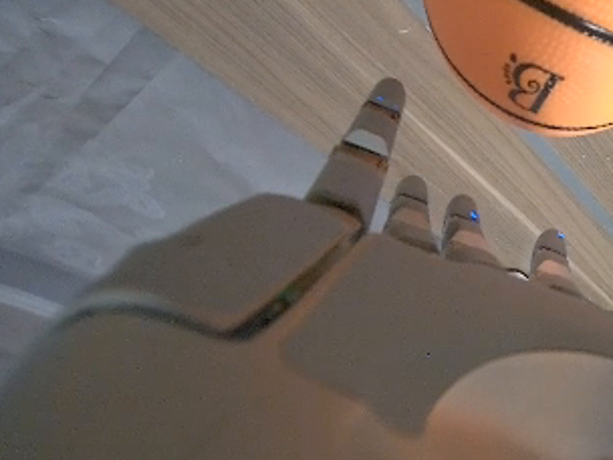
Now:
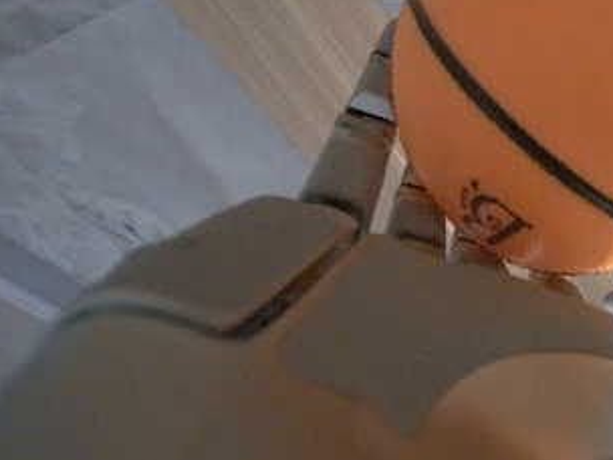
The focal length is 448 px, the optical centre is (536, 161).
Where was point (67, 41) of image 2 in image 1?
[125, 116]
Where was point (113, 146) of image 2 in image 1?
[187, 197]
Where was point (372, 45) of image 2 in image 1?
[387, 31]
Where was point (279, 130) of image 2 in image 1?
[317, 150]
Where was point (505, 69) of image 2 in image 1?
out of view
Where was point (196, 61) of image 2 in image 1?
[232, 107]
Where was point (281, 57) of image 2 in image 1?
[307, 75]
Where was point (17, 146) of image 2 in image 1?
[112, 216]
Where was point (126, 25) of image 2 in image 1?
[167, 90]
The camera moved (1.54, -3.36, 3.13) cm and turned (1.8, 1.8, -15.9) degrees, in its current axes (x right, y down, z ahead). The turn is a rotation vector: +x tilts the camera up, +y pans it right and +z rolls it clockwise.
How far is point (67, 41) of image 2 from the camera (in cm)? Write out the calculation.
Match in image 1: (125, 116)
Lens distortion: small, but non-square pixels can throw off triangulation
Depth by eye ≈ 32.8 cm
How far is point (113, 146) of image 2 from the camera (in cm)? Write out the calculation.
Match in image 1: (187, 197)
Lens distortion: small
Without the rotation = (187, 197) rotated by (-1.8, -1.8, 15.9) degrees = (166, 111)
Shift in x = 166 − 113 = 53 px
Pixels from centre = 166 − 536 = -370 px
Depth = (focal length × move right − pixels from centre × move ahead) / shift = (448 × 1.54 − (-370) × 3.13) / 53 = (689.92 − (-1158.1)) / 53 = 1848.02 / 53 = 34.9 cm
